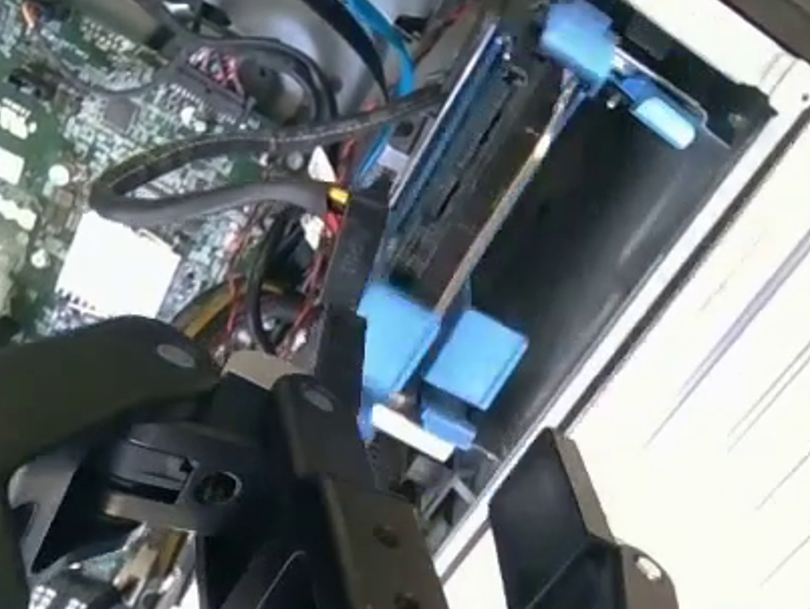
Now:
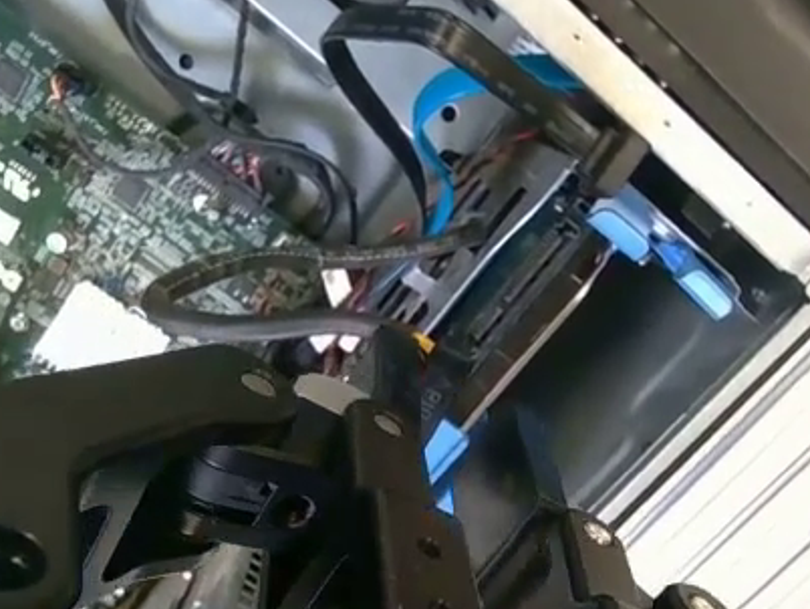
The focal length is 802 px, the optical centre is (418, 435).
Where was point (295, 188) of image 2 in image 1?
[280, 89]
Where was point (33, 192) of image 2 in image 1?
[30, 128]
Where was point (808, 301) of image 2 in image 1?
[774, 113]
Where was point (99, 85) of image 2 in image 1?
[72, 9]
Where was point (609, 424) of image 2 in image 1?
[598, 281]
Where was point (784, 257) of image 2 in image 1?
[742, 68]
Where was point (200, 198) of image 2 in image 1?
[187, 111]
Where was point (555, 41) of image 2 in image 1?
out of view
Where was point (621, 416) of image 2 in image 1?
[608, 277]
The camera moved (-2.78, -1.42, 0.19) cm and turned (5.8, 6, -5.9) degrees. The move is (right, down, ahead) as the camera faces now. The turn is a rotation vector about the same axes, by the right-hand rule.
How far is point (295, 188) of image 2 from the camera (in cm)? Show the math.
In image 1: (280, 89)
Lens distortion: small
With the camera's turn undone = (280, 89) rotated by (-5.8, -6, 5.9) degrees = (231, 159)
Shift in x = 231 − 295 = -64 px
Pixels from centre = 231 − 418 = -187 px
Depth = (focal length × move right − pixels from centre × move ahead) ÷ shift = (802 × (-2.78) − (-187) × 0.19) ÷ (-64) = (-2229.56 − (-35.53)) ÷ (-64) = -2194.03 ÷ (-64) = 34.3 cm
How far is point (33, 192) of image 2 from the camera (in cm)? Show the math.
In image 1: (30, 128)
Lens distortion: small
With the camera's turn undone = (30, 128) rotated by (-5.8, -6, 5.9) degrees = (-32, 161)
Shift in x = -32 − 33 = -65 px
Pixels from centre = -32 − 418 = -450 px
Depth = (focal length × move right − pixels from centre × move ahead) ÷ shift = (802 × (-2.78) − (-450) × 0.19) ÷ (-65) = (-2229.56 − (-85.5)) ÷ (-65) = -2144.06 ÷ (-65) = 33.0 cm
